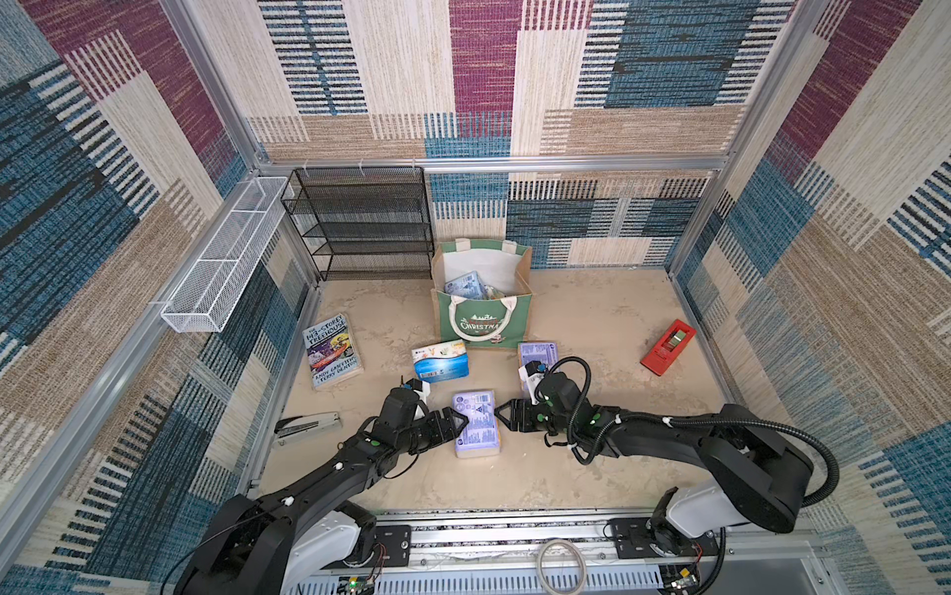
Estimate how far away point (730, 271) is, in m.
0.991
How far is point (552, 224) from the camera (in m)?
1.138
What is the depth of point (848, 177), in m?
0.666
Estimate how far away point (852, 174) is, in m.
0.656
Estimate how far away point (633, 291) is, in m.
1.180
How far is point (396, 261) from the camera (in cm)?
123.6
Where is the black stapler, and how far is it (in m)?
(311, 427), 0.883 m
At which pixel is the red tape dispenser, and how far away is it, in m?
(674, 340), 0.979 m
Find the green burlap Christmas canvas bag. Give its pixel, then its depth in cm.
(482, 292), 100.2 cm
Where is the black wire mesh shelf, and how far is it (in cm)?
(353, 220), 111.7 cm
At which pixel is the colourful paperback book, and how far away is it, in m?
(333, 356), 1.007 m
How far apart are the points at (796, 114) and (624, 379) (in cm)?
67.6
